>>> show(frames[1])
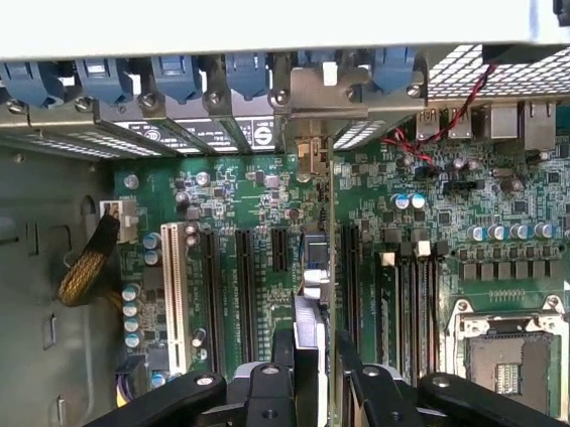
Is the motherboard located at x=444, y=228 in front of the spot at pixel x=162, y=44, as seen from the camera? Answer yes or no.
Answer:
no
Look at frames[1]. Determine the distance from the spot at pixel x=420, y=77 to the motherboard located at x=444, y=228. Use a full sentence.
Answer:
The spot at pixel x=420, y=77 and the motherboard located at x=444, y=228 are 0.135 meters apart.
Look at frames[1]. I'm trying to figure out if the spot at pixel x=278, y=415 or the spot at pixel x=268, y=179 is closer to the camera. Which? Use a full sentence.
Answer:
Comparing the spot at pixel x=278, y=415 and the spot at pixel x=268, y=179, the smaller distance from the camera belongs to the spot at pixel x=278, y=415.
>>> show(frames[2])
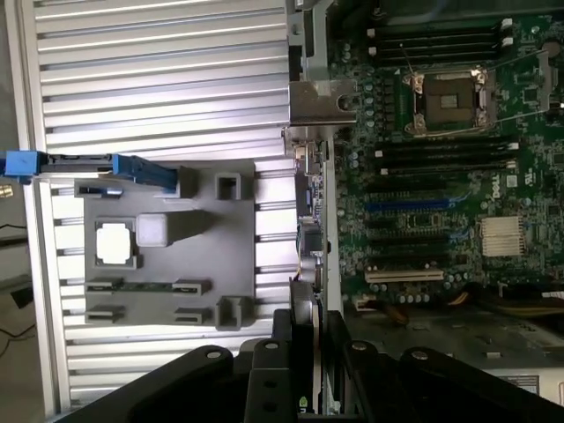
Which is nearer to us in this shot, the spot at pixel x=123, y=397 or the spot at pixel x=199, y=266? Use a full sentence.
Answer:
Of the spot at pixel x=123, y=397 and the spot at pixel x=199, y=266, the shallower in depth is the spot at pixel x=123, y=397.
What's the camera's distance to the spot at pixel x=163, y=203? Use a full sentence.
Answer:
The photo places the spot at pixel x=163, y=203 at a depth of 0.433 meters.
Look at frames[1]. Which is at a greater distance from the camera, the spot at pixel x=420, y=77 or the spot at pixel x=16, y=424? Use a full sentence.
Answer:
Of the spot at pixel x=420, y=77 and the spot at pixel x=16, y=424, the one farther from the camera is the spot at pixel x=16, y=424.
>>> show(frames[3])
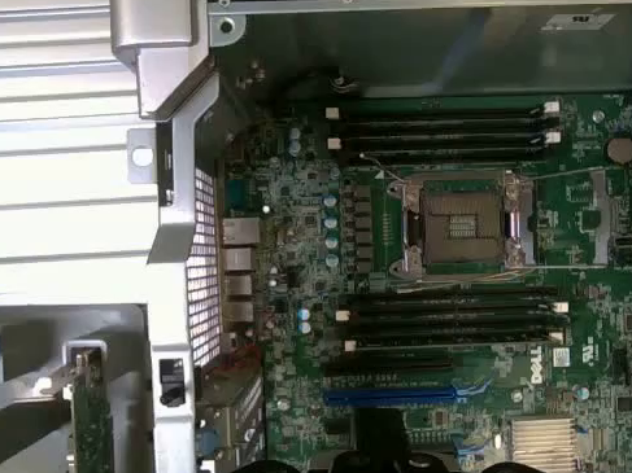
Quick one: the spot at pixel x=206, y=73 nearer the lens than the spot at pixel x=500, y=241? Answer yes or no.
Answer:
yes
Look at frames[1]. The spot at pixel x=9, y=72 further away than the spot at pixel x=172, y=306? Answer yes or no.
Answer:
no
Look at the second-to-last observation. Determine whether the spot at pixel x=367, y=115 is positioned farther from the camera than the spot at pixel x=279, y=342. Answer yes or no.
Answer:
yes
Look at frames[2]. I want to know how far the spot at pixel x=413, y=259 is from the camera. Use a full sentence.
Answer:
Seen from the camera, the spot at pixel x=413, y=259 lies at a depth of 0.402 meters.
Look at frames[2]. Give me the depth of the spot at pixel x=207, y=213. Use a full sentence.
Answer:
The spot at pixel x=207, y=213 appears at a camera distance of 0.431 meters.
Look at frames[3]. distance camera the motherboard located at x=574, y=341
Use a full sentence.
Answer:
From where the picture was taken, the motherboard located at x=574, y=341 is about 0.344 meters away.
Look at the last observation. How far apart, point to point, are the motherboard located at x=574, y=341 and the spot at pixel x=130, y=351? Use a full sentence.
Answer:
Measured in 3D, the distance from the motherboard located at x=574, y=341 to the spot at pixel x=130, y=351 is 0.316 meters.
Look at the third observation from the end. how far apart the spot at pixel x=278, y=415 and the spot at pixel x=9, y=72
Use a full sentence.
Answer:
In the real scene, the spot at pixel x=278, y=415 and the spot at pixel x=9, y=72 are separated by 0.111 meters, point to point.
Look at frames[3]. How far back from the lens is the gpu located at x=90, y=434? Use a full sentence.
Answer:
By my estimate, the gpu located at x=90, y=434 is 0.313 meters from the camera.
